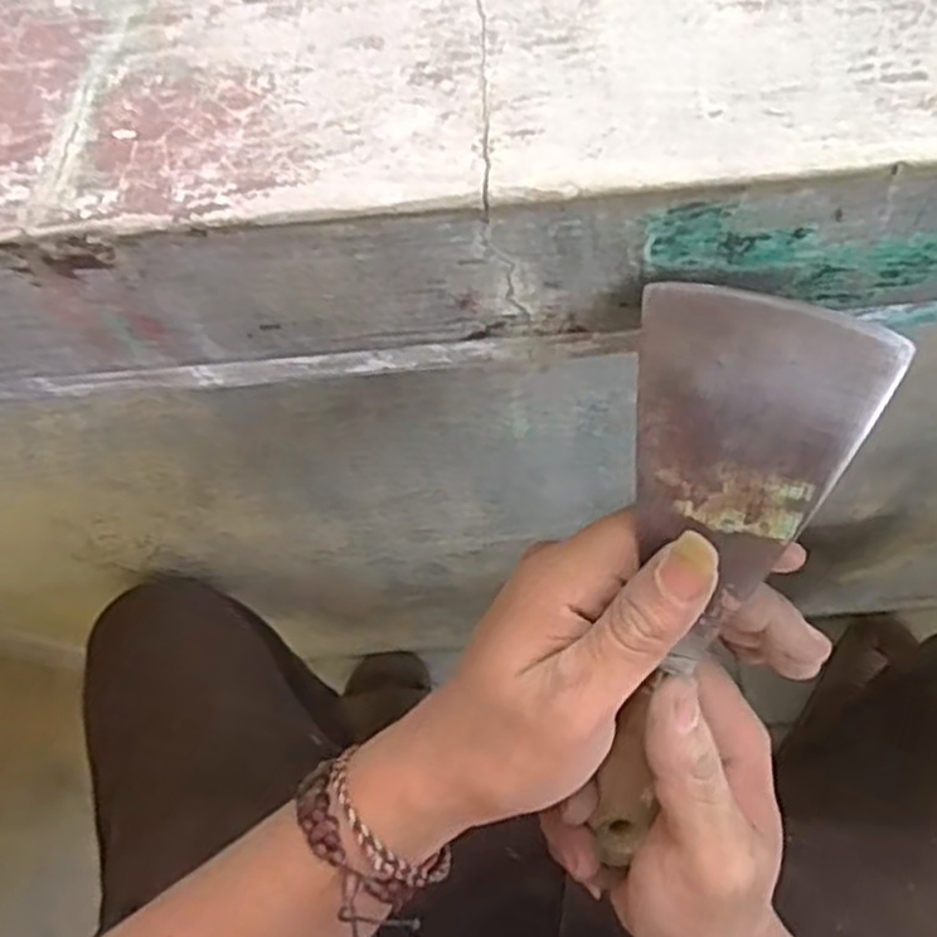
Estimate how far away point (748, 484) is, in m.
0.255
